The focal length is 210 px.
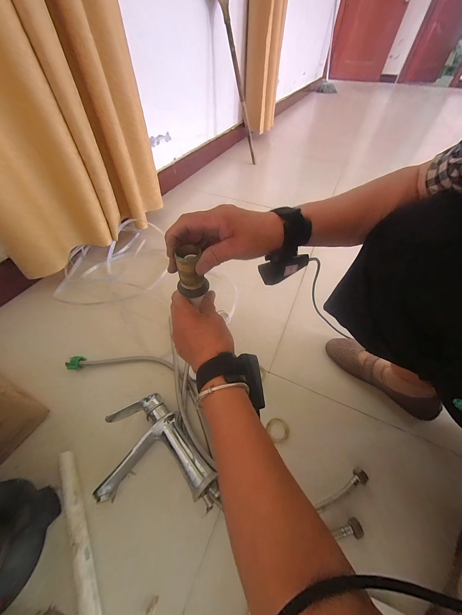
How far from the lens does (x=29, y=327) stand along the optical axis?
623 millimetres

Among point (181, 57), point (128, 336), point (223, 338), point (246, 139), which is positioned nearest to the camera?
point (223, 338)

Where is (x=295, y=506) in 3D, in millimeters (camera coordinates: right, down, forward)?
(50, 154, 166)

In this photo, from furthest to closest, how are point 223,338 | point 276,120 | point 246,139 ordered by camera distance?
point 276,120, point 246,139, point 223,338

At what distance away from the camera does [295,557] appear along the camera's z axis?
0.451 feet

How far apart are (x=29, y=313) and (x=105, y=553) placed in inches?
24.81

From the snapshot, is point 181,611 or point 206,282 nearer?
point 206,282

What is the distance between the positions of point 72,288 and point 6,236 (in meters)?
0.19

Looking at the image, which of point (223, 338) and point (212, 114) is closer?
point (223, 338)

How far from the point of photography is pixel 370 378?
0.50 meters

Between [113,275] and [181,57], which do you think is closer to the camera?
[113,275]

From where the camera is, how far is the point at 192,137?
1504mm

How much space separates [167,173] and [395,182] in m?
1.08

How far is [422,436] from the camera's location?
0.45 m

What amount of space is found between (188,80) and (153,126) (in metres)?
0.31

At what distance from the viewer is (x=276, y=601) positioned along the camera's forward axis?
116 millimetres

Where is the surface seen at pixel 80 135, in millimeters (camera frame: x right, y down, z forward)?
(-386, -443, 549)

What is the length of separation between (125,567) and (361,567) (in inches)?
14.48

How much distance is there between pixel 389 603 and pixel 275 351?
0.43m

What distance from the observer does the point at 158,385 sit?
0.52m

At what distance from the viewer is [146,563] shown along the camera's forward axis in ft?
1.14

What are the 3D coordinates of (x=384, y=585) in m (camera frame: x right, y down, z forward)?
(0.097, 0.176, 0.135)

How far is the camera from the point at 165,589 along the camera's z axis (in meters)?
0.33
